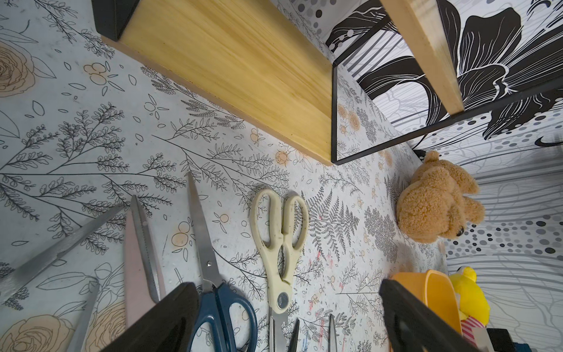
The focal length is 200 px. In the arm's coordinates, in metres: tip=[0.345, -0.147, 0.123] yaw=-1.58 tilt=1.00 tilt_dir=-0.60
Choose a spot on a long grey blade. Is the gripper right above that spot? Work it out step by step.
Long grey blade: at (139, 216)
Spot straight below the gripper: (206, 269)
Offset right in the image ≈ -0.053 m
Offset up in the image ≈ 0.039 m
Image right, in the arm's axes = (cos(yaw), sin(yaw)) = (cos(-1.58), sin(-1.58)) = (-0.009, -1.000)
Image up, in the arm's axes = (-sin(yaw), cos(yaw)) = (1.000, -0.009)
Move = offset right × image right + offset up × image up = -0.053 × (-0.009, -1.000) + 0.039 × (1.000, -0.009) = (0.039, 0.053) m
New position = tip + move = (0.345, -0.147) + (0.039, 0.053) = (0.384, -0.094) m
Length of the move = √(0.039² + 0.053²) = 0.066 m
Lined up (within 0.02 m)? 0.066 ≥ 0.02, so no
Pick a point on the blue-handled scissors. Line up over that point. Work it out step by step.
Blue-handled scissors: at (218, 299)
Spot straight below the gripper: (206, 269)
Offset right in the image ≈ 0.012 m
Offset up in the image ≈ -0.023 m
Image right, in the arm's axes = (cos(yaw), sin(yaw)) = (cos(-1.58), sin(-1.58)) = (-0.009, -1.000)
Image up, in the arm's axes = (-sin(yaw), cos(yaw)) = (1.000, -0.009)
Move = offset right × image right + offset up × image up = 0.012 × (-0.009, -1.000) + (-0.023) × (1.000, -0.009) = (-0.023, -0.012) m
New position = tip + move = (0.345, -0.147) + (-0.023, -0.012) = (0.322, -0.159) m
Length of the move = √((-0.023)² + (-0.012)²) = 0.026 m
Lined up to begin with (within 0.02 m)? 0.026 ≥ 0.02, so no
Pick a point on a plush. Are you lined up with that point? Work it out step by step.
Plush: at (435, 209)
Spot straight below the gripper: (206, 269)
Offset right in the image ≈ 0.396 m
Offset up in the image ≈ 0.077 m
Image right, in the arm's axes = (cos(yaw), sin(yaw)) = (cos(-1.58), sin(-1.58)) = (-0.009, -1.000)
Image up, in the arm's axes = (-sin(yaw), cos(yaw)) = (1.000, -0.009)
Move = offset right × image right + offset up × image up = 0.396 × (-0.009, -1.000) + 0.077 × (1.000, -0.009) = (0.073, -0.397) m
New position = tip + move = (0.345, -0.147) + (0.073, -0.397) = (0.418, -0.544) m
Length of the move = √(0.073² + (-0.397)²) = 0.404 m
Lined up (within 0.02 m)? 0.404 ≥ 0.02, so no
